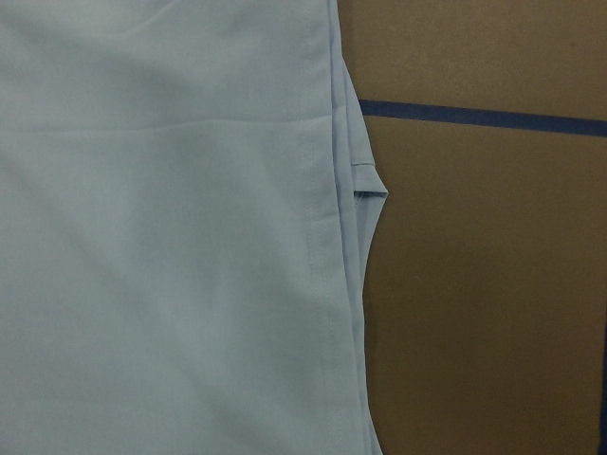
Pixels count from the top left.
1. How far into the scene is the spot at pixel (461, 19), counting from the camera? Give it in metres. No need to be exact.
0.28 metres.
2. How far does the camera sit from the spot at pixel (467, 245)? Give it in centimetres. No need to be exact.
26 centimetres.
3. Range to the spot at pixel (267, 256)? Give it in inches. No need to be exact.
10 inches.
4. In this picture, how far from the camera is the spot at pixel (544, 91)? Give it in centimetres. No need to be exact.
27 centimetres.
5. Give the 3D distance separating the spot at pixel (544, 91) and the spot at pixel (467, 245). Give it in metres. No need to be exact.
0.11 metres.
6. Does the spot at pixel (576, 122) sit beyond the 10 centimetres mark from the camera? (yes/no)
Yes.
